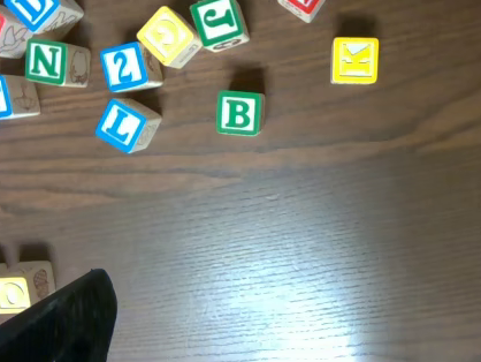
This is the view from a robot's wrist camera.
**Which side edge of the image does the yellow block at 356,51 manage to be nearer to than the yellow cube at 169,37, right or left?**
Right

**If the yellow block at 356,51 had been mistakenly moved to exactly where the yellow cube at 169,37 is, which way would it need to go back in the image, left or right?**
Right

